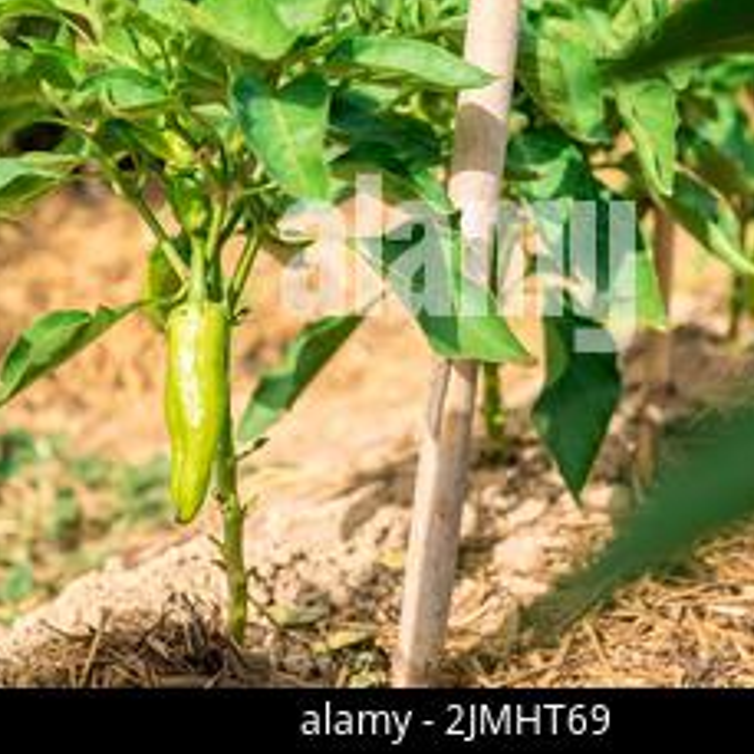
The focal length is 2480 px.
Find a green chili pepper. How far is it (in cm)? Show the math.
Position in the image: (195, 400)
Edges: (189, 521), (202, 304)
Size in the image = sqrt((202 - 189)**2 + (521 - 304)**2) = 217 px
Physical size ~ 11.5 cm
Distance = focal length * physical size / size in the image = 2480 * 11.5 / 217 = 131.4 cm
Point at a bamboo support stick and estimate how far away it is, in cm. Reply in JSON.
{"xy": [479, 265], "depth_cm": 136.6}
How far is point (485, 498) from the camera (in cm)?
181.8
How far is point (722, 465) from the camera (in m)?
0.678
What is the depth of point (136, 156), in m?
1.357
